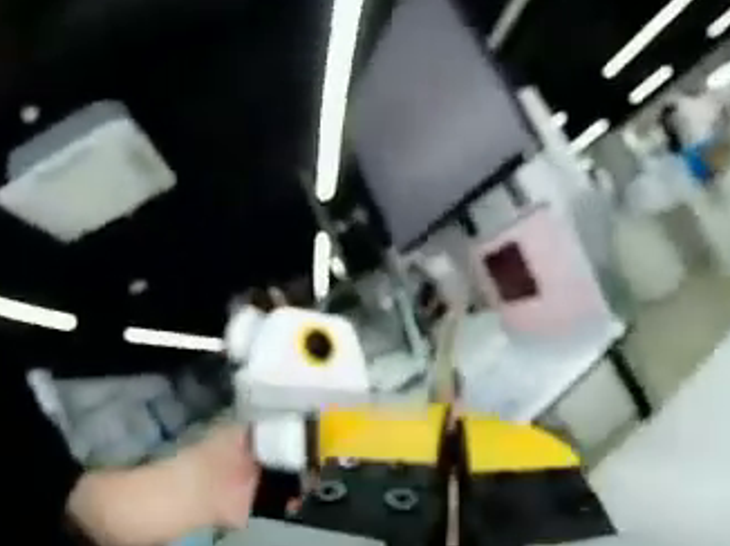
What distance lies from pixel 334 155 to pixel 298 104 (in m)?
0.753

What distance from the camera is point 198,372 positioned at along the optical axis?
582.8 centimetres

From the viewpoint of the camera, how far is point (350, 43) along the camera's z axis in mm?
2490

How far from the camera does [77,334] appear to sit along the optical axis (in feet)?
16.048

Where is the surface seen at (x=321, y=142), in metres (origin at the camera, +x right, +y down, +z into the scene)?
(-0.374, -1.053, 3.784)

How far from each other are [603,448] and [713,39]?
4.641m

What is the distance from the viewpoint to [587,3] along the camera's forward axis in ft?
10.729

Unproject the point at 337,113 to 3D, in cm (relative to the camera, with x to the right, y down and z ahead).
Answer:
(-22.2, -113.1, 327.3)

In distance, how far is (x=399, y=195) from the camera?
0.991m

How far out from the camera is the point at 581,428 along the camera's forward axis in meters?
1.753

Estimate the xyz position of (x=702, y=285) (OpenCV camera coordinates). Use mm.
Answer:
(2415, 181, 2843)

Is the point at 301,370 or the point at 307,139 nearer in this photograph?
the point at 301,370

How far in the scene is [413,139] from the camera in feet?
2.765

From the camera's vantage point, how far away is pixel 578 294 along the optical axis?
0.717 metres

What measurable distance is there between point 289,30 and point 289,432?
288.7 centimetres

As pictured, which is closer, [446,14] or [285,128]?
[446,14]

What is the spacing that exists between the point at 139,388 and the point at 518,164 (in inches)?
236.15

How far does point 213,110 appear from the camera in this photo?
2.981m

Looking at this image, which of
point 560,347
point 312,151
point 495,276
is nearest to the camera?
point 560,347

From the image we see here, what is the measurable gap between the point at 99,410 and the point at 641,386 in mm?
5590

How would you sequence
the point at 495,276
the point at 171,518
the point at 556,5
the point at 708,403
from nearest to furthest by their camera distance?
the point at 171,518 → the point at 708,403 → the point at 495,276 → the point at 556,5

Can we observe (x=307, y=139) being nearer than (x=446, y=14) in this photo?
No

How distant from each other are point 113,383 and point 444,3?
19.519 feet
